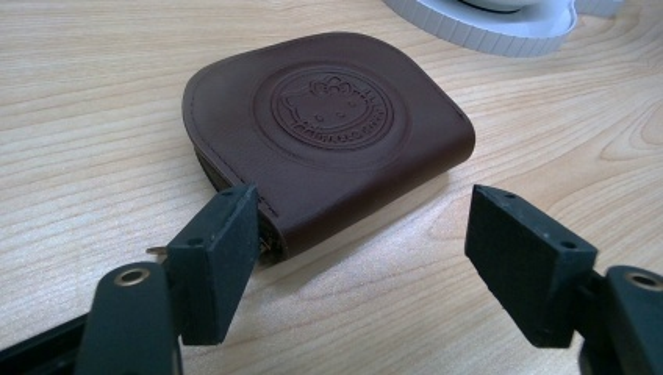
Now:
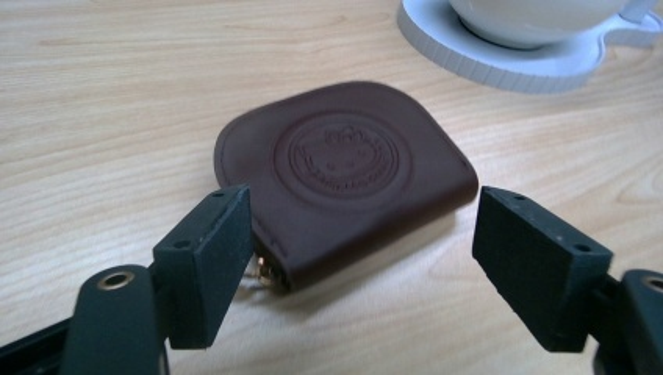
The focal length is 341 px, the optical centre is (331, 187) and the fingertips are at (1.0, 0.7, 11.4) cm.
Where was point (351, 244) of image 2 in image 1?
[348, 201]
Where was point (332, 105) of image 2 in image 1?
[315, 56]
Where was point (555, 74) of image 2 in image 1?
[534, 36]
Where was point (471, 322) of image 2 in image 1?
[473, 281]
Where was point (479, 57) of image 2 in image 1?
[459, 17]
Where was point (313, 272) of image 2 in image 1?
[309, 234]
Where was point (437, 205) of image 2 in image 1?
[436, 158]
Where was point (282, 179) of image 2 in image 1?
[265, 131]
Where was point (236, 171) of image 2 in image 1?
[211, 123]
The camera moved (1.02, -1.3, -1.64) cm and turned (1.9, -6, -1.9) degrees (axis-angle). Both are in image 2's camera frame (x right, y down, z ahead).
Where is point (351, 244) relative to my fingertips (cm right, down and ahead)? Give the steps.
In image 1: (348, 201)
Lens distortion: small
Corrected for the turn = (348, 201) rotated by (-1.9, 6, 1.9) degrees = (384, 214)
Shift in x = 384 − 351 = 33 px
Pixels from centre = 384 − 331 = 53 px
Depth = (focal length × move right − pixels from centre × move ahead) / shift = (341 × 1.02 − 53 × (-1.64)) / 33 = (347.82 − (-86.92)) / 33 = 434.74 / 33 = 13.2 cm
Right of the camera = (x − centre x) × depth / focal length = (351 − 331) × 13.2 / 341 = 0.8 cm
Down from the camera = (y − centre y) × depth / focal length = (244 − 187) × 13.2 / 341 = 2.2 cm
Offset = (right, down, depth) − fingertips = (0.8, 2.2, 13.2) − (1.0, 0.7, 11.4) = (-0.2, 1.5, 1.8) cm
Between the fingers? no
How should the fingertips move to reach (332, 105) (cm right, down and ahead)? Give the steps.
In image 1: (315, 56)
Lens distortion: small
Corrected for the turn = (315, 56) rotated by (-1.9, 6, 1.9) degrees = (355, 69)
Shift in y = 69 − 105 = -36 px
Pixels from centre = 69 − 187 = -118 px
Depth = (focal length × move down − pixels from centre × move ahead) / shift = (341 × (-1.3) − (-118) × (-1.64)) / (-36) = (-443.3 − 193.52) / (-36) = -636.82 / (-36) = 17.7 cm
Right of the camera = (x − centre x) × depth / focal length = (332 − 331) × 17.7 / 341 = 0.1 cm
Down from the camera = (y − centre y) × depth / focal length = (105 − 187) × 17.7 / 341 = -4.3 cm
Offset = (right, down, depth) − fingertips = (0.1, -4.3, 17.7) − (1.0, 0.7, 11.4) = (-0.9, -5.0, 6.3) cm
Between the fingers? no
